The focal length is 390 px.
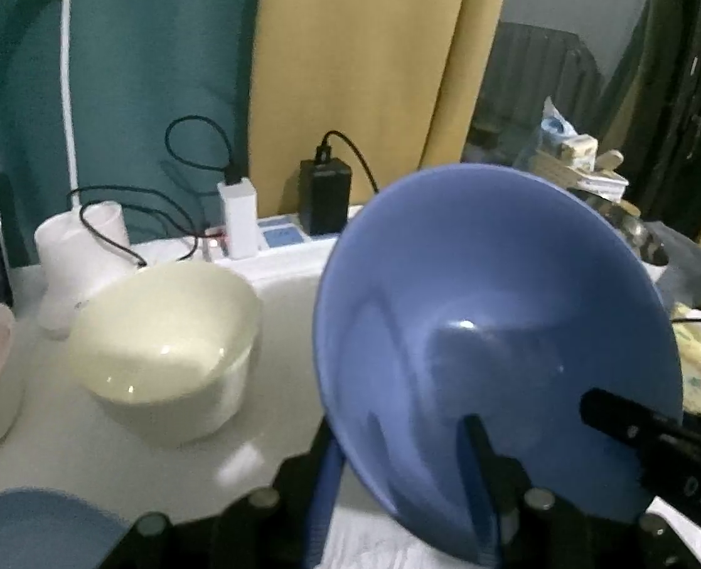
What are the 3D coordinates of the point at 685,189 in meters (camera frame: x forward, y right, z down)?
(0.715, 0.871, -0.292)

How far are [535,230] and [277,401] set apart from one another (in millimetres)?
185

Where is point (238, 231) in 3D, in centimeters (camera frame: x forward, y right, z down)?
(30.9, -9.3, -4.5)

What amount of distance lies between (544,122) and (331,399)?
0.446 meters

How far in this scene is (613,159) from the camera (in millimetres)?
385

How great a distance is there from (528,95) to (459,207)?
999 mm

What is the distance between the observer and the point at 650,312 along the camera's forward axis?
0.148m

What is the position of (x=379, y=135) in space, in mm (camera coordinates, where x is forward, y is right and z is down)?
(374, 26, -153)

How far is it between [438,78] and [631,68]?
3.625 feet

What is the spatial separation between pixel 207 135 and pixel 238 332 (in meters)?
0.219

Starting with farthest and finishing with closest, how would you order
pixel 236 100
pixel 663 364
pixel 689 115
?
pixel 689 115, pixel 236 100, pixel 663 364

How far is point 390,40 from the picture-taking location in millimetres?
304

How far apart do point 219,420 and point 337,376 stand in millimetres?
108

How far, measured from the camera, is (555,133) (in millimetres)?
383

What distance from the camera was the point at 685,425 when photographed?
0.118 meters

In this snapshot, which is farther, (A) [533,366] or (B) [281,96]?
(B) [281,96]

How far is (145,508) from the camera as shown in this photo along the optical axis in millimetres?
165

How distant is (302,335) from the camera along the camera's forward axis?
288mm

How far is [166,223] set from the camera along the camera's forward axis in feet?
1.205

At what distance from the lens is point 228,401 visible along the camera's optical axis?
0.614 ft

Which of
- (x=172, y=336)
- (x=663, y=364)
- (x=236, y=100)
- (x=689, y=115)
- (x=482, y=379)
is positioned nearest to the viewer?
(x=663, y=364)

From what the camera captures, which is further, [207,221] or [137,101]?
[207,221]

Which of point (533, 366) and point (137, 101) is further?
point (137, 101)
